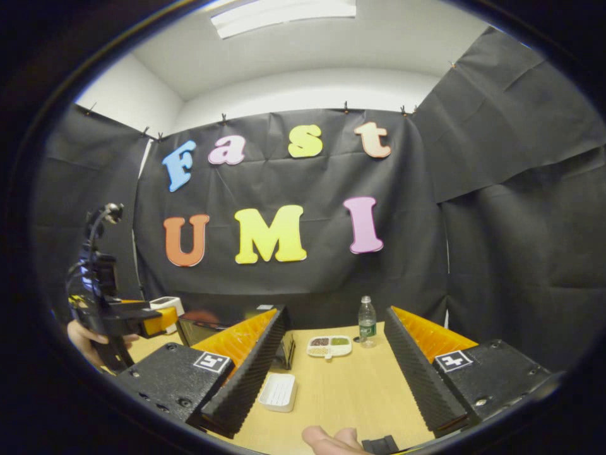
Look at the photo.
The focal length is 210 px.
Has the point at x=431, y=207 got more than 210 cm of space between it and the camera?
No

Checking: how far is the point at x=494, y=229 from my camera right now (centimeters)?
52.8 cm

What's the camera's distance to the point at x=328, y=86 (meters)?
1.324 m

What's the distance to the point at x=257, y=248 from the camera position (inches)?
39.6 in

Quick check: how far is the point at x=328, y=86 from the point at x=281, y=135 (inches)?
31.4 in

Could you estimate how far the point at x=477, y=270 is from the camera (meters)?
0.629 m

